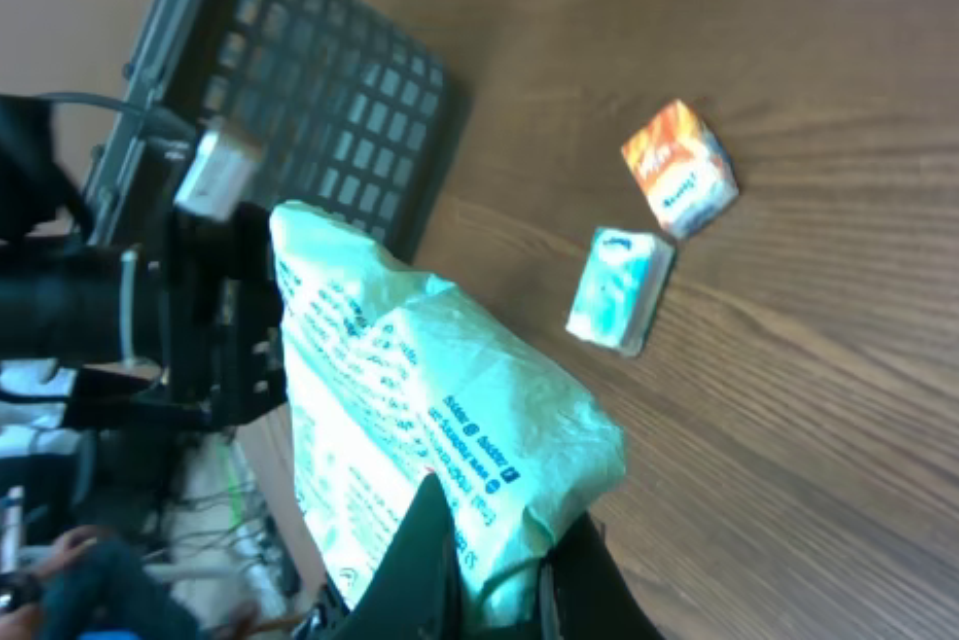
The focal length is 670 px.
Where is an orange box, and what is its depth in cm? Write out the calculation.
Location: (678, 159)
Endpoints: (644, 193), (719, 142)
Size in the image = sqrt((719 - 644)**2 + (193 - 142)**2) = 91 px
Real size ~ 5.4 cm
Distance from the camera = focal length * real size / size in the image = 670 * 5.4 / 91 = 39.8 cm
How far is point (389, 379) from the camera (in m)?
0.097
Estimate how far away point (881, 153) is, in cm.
34.5
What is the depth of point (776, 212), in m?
0.382
